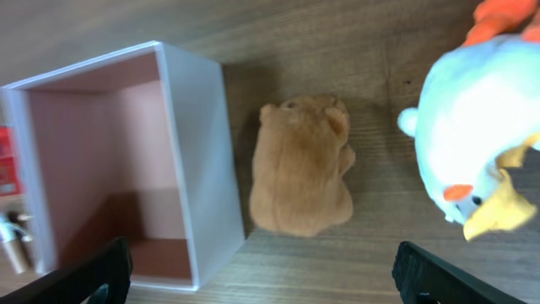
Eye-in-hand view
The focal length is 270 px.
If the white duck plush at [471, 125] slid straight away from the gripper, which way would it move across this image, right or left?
right

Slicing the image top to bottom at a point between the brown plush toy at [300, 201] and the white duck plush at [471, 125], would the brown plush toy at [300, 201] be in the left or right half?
left

